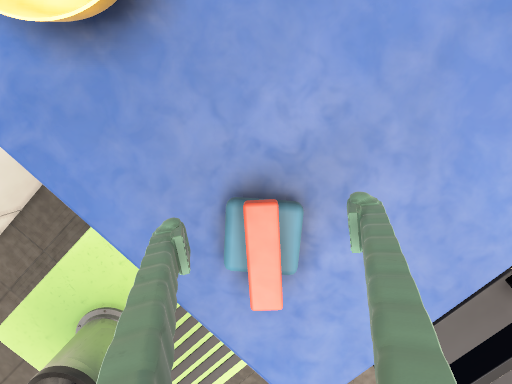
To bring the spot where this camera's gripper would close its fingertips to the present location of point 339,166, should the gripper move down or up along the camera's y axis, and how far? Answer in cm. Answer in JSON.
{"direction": "up", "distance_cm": 5.9}

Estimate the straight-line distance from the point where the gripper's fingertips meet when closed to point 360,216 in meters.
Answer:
0.082

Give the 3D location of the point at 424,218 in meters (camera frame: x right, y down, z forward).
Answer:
(0.191, 0.030, 0.291)

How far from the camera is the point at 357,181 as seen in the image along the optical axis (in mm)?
285

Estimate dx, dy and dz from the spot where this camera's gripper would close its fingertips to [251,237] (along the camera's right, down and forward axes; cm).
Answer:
(-1.4, 1.5, 2.6)

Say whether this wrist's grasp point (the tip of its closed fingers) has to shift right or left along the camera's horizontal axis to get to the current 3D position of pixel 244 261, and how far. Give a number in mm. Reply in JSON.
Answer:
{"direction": "left", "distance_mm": 22}

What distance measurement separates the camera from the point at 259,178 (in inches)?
11.34

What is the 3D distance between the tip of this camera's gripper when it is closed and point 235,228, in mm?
54

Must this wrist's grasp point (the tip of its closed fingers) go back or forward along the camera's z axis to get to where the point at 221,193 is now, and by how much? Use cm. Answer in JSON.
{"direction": "forward", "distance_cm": 6.2}

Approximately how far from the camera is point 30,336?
0.744 metres

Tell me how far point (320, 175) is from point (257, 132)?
0.084 metres

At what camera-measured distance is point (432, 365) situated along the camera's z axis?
66 millimetres

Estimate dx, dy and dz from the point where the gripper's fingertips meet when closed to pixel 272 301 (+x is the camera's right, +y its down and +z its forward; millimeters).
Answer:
(8, 85, 40)

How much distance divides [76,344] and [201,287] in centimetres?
52.0

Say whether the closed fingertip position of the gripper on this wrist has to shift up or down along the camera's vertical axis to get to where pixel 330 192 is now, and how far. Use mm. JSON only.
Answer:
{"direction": "up", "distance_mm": 30}

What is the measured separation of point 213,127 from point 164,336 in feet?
0.708

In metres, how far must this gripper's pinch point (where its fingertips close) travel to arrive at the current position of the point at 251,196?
0.068

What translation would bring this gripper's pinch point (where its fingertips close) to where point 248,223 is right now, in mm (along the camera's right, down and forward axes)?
(-17, 0, 23)

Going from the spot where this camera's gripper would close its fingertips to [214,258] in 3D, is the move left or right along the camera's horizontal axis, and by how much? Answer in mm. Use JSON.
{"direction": "left", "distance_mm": 59}

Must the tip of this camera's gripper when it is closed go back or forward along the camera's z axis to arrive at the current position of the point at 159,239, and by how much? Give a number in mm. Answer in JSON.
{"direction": "back", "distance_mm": 34}
